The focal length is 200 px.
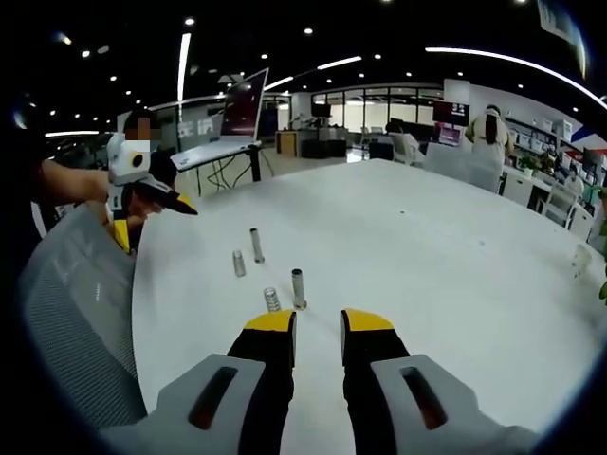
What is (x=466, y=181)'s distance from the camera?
30.17 inches

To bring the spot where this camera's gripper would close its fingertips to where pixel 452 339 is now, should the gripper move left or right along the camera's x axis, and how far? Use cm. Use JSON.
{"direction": "right", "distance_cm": 16.0}

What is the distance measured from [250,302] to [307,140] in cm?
508.7

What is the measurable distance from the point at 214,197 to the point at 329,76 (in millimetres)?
6289

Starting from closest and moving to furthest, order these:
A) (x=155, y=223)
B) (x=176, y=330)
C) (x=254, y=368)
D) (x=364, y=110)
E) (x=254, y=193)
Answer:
1. (x=254, y=368)
2. (x=176, y=330)
3. (x=155, y=223)
4. (x=254, y=193)
5. (x=364, y=110)

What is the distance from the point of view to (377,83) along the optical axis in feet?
15.01

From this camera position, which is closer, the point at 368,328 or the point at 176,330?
the point at 368,328

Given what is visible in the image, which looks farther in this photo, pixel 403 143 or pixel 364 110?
pixel 364 110

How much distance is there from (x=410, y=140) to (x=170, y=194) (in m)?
2.74

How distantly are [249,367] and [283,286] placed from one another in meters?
0.21

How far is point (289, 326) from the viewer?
86 millimetres

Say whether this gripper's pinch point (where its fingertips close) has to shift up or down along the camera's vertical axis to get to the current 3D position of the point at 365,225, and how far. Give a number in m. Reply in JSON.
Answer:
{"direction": "up", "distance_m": 0.059}

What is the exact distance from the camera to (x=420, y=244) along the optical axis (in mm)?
338

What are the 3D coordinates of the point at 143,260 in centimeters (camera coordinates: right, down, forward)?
(-33.9, 7.4, 29.7)

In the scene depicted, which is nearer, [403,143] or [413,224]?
[413,224]

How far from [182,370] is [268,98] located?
6.27 m

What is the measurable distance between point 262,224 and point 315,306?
0.24m

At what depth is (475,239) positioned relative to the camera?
33.6 cm

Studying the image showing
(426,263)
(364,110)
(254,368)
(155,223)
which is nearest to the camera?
(254,368)

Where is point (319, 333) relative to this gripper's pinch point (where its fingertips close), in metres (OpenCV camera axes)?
(0.005, 0.058, 0.071)

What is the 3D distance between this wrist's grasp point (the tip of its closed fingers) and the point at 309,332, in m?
0.09

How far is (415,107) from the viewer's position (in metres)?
4.33

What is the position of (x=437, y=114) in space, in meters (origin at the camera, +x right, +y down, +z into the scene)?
(2.041, -1.771, 2.419)

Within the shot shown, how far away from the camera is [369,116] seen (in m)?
5.13

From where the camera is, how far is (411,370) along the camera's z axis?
0.165 ft

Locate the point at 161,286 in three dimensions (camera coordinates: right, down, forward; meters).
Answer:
(-0.238, 0.100, 0.244)

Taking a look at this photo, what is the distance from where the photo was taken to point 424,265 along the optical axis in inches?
11.15
